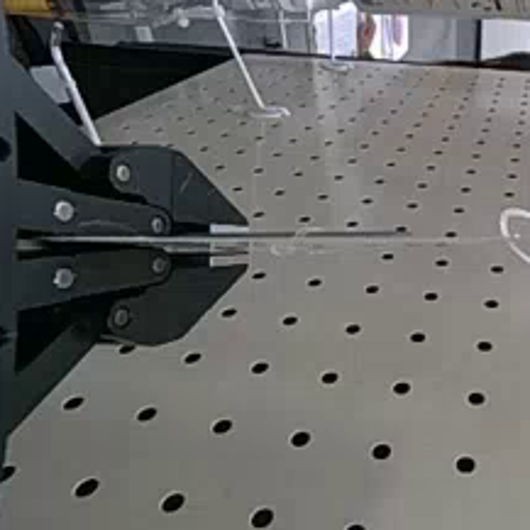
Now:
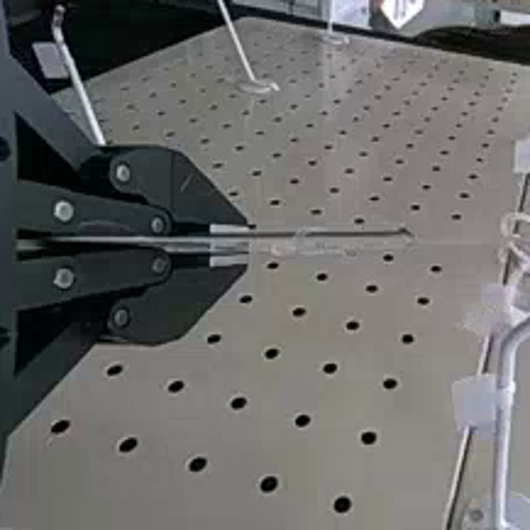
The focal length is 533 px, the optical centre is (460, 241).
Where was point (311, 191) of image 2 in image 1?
[342, 205]
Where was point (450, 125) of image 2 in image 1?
[476, 131]
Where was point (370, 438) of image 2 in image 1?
[467, 463]
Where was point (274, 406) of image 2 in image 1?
[344, 438]
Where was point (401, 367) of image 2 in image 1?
[484, 379]
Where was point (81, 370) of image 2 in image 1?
[107, 418]
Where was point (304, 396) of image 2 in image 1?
[377, 423]
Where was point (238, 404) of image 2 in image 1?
[298, 440]
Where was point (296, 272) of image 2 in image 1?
[342, 287]
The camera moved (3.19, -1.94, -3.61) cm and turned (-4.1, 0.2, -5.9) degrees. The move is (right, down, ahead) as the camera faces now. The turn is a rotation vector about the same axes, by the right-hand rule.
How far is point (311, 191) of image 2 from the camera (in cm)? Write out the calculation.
In image 1: (342, 205)
Lens distortion: small
Without the rotation = (342, 205) rotated by (4.1, -0.2, 5.9) degrees = (345, 154)
Parallax in y = 154 - 191 = -37 px
Pixels from centre = 154 - 241 = -87 px
Depth = (focal length × move down - pixels from centre × move ahead) / parallax = (533 × (-1.94) - (-87) × (-3.61)) / (-37) = (-1034.02 - 314.07) / (-37) = -1348.09 / (-37) = 36.4 cm
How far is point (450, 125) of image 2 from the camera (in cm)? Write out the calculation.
In image 1: (476, 131)
Lens distortion: small
Without the rotation = (476, 131) rotated by (4.1, -0.2, 5.9) degrees = (488, 93)
Parallax in x = 488 - 450 = 38 px
Pixels from centre = 488 - 460 = 28 px
Depth = (focal length × move right - pixels from centre × move ahead) / parallax = (533 × 3.19 - 28 × (-3.61)) / 38 = (1700.27 - (-101.08)) / 38 = 1801.35 / 38 = 47.4 cm
